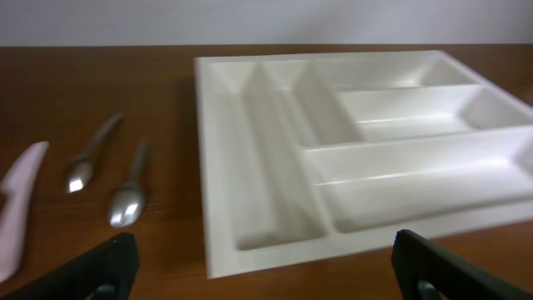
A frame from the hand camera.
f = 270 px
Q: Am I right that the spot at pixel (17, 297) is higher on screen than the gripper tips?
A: no
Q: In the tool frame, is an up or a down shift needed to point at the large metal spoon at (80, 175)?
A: down
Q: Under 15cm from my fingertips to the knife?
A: no
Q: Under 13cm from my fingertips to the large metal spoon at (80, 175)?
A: no
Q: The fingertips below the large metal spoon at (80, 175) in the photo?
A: yes
